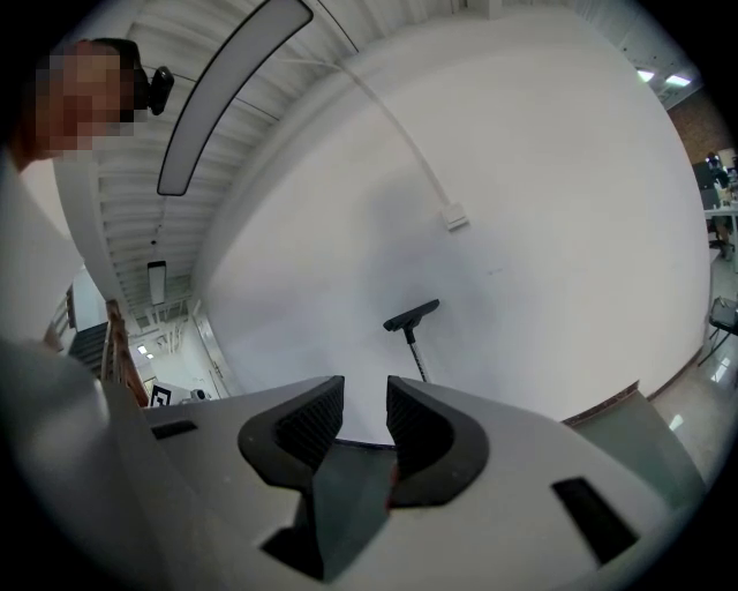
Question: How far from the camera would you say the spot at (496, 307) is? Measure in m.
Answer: 0.623 m.

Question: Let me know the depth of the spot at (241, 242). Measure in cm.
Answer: 127.9 cm.

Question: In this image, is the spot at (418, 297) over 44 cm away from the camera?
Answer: Yep.

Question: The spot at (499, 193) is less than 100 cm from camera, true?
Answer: Yep.

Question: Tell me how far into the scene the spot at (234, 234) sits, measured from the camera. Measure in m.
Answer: 1.316 m.

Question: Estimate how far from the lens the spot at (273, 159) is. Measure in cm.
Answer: 96.5 cm.

